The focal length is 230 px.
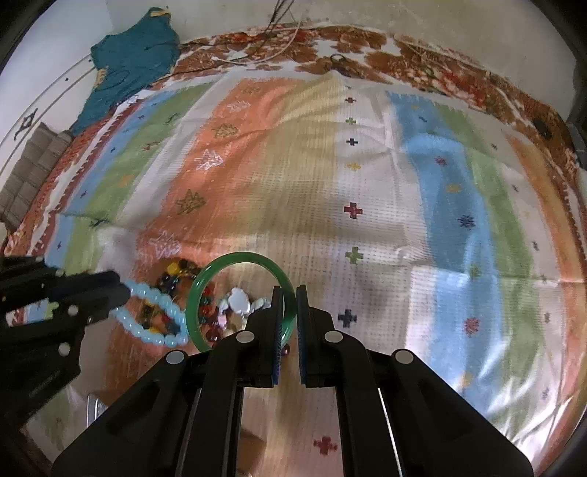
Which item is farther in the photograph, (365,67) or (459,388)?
(365,67)

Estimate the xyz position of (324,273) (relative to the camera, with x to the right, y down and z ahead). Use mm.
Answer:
(27, 29, 195)

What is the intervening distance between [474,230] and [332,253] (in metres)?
0.175

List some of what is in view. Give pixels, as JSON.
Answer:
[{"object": "green glass bangle", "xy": [233, 259]}, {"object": "brown floral sheet", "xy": [367, 40]}]

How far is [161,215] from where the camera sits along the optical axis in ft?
0.787

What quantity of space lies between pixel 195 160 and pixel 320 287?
0.762ft

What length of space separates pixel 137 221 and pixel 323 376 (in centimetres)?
27.2

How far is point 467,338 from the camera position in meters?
0.157

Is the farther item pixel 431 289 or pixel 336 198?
pixel 336 198

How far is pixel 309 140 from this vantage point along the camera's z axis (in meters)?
0.280

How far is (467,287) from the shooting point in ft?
0.578

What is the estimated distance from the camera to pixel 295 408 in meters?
0.145

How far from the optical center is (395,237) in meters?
0.205

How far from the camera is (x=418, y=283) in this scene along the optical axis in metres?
0.175

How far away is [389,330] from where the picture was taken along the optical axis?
16.5cm

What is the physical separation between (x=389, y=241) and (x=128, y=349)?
28.4 cm

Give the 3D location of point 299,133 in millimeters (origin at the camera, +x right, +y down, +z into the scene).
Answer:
(10, -148, 288)

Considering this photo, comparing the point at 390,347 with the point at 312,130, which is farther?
the point at 312,130
